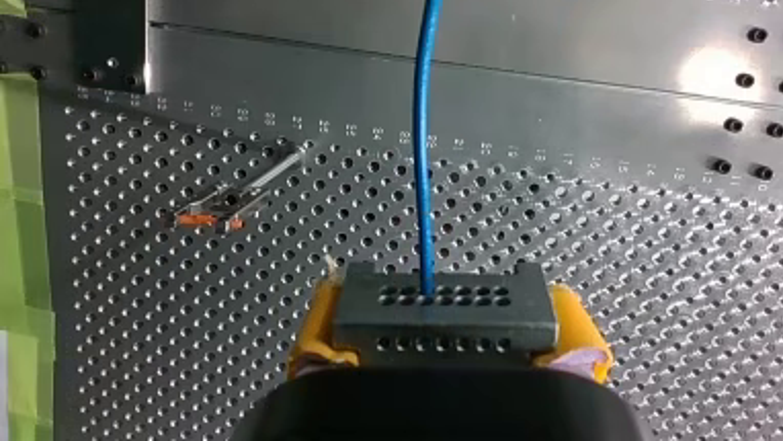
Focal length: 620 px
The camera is 0.44 m above the table.
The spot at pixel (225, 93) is 0.00 m above the table.
